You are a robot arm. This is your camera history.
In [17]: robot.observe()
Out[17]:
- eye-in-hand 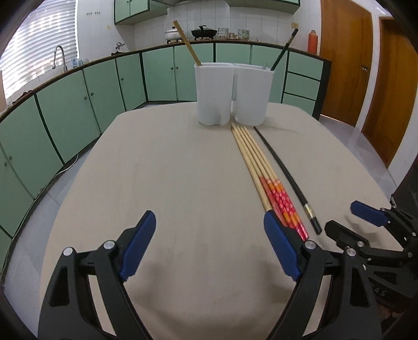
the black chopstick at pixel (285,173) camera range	21.3 centimeters
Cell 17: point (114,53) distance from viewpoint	120.7 centimeters
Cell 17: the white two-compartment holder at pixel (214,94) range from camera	27.2 centimeters
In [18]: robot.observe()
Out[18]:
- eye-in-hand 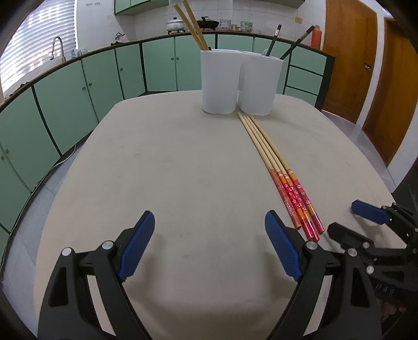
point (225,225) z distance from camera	14.1 centimeters
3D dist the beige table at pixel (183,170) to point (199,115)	14.5 centimeters
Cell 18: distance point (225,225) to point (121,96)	185.5 centimeters
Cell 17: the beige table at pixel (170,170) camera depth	22.2 centimeters
